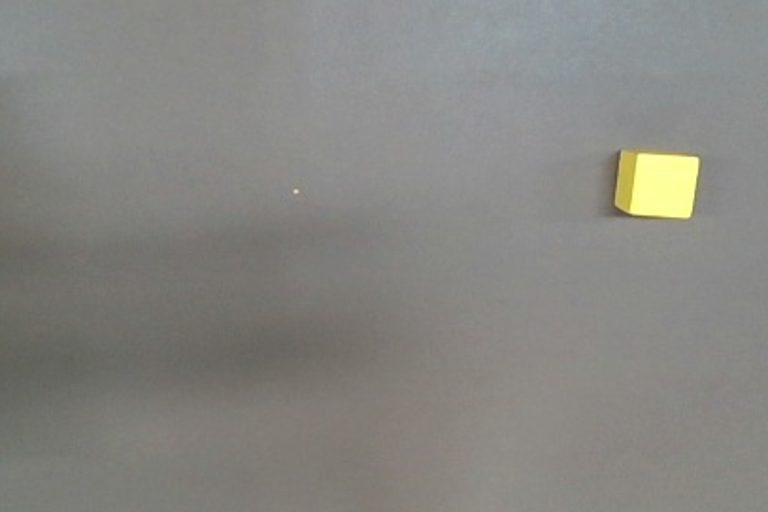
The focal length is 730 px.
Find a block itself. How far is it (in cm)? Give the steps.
Location: (657, 182)
Opposite edges: (618, 181), (695, 188)
Size in the image = sqrt((695 - 618)**2 + (188 - 181)**2) = 77 px
Actual size ~ 5.9 cm
Distance from the camera = focal length * actual size / size in the image = 730 * 5.9 / 77 = 55.9 cm
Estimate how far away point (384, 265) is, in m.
0.639
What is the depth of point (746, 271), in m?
0.635
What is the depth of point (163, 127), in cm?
61.4
